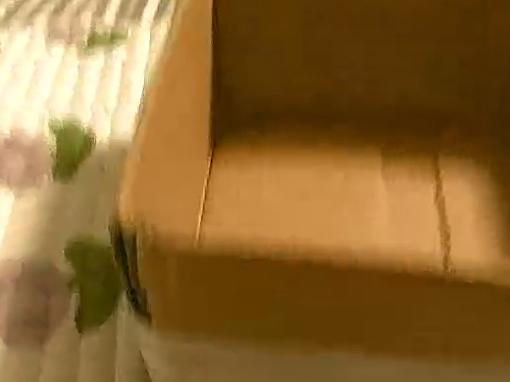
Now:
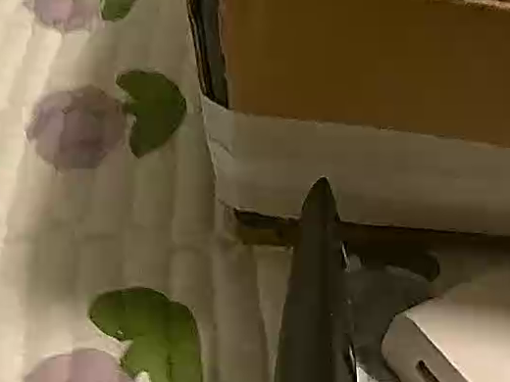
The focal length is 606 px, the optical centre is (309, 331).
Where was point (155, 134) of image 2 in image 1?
[97, 313]
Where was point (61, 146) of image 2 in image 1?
[12, 322]
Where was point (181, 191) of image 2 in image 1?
[121, 372]
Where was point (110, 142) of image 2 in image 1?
[56, 320]
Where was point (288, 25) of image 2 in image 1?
[199, 278]
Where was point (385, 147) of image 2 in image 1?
[293, 364]
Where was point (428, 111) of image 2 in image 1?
[327, 340]
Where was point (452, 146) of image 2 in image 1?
[352, 363]
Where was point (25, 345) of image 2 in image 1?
out of view
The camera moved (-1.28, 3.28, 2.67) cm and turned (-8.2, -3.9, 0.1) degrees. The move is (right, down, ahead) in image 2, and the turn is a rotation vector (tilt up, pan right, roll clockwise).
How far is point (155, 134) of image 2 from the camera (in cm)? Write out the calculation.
Same point in image 1: (97, 313)
Lens distortion: too large to triangulate
Depth by eye ~ 22.0 cm
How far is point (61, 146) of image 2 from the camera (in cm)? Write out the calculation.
Same point in image 1: (12, 322)
Lens distortion: too large to triangulate
Depth by eye ~ 20.8 cm
